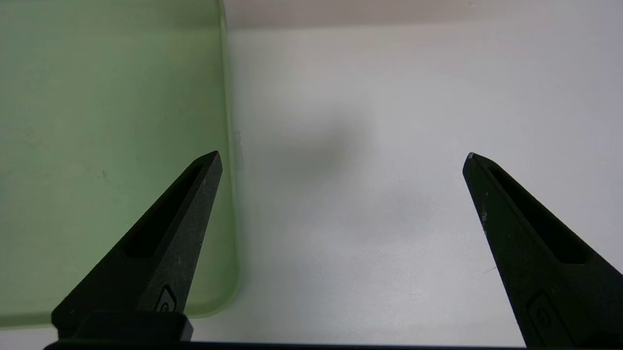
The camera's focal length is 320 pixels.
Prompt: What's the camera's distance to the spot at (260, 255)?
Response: Approximately 24.9 centimeters.

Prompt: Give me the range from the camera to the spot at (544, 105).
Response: Approximately 24.9 centimeters.

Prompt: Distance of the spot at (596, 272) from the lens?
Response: Approximately 6.6 centimeters.

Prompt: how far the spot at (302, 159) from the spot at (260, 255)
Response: Approximately 8.4 centimeters.

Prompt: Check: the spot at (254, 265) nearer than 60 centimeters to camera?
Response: Yep.

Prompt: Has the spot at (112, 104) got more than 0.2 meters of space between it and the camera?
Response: Yep.

